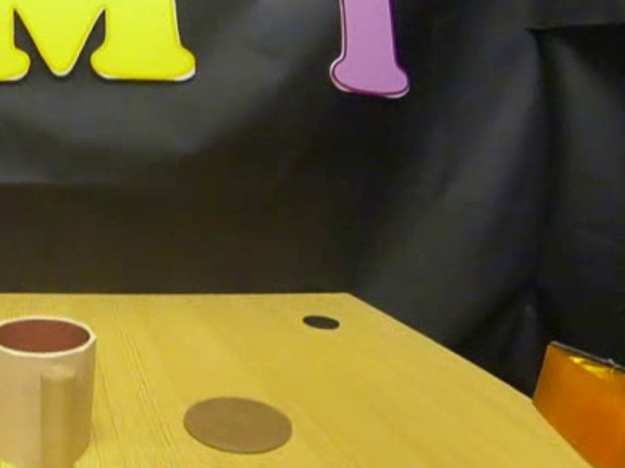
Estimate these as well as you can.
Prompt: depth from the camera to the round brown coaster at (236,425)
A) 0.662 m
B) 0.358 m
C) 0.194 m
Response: B)

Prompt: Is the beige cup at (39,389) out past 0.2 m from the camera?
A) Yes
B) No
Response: A)

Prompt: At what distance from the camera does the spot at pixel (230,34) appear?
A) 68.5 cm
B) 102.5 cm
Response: A)

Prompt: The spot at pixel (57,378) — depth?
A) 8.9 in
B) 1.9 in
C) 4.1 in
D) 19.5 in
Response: A)

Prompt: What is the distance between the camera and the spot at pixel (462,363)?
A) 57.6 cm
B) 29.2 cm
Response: A)

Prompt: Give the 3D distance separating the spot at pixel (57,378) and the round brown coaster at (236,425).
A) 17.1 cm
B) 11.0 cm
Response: A)

